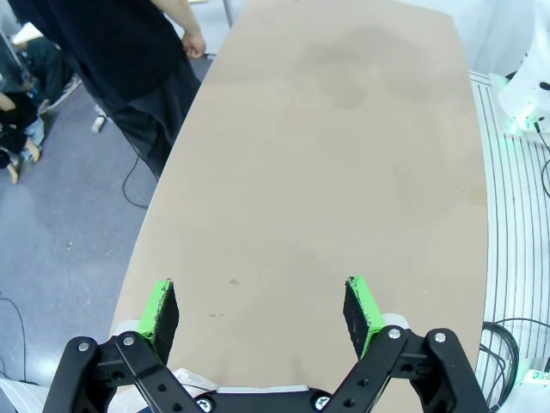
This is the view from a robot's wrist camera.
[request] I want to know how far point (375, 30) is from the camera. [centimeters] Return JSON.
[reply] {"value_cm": 64.7}
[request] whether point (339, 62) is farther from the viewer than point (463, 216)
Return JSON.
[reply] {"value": true}
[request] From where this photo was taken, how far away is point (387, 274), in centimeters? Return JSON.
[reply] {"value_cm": 44.6}
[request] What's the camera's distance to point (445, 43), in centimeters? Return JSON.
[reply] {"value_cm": 61.9}
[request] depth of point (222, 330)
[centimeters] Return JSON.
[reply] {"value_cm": 43.9}
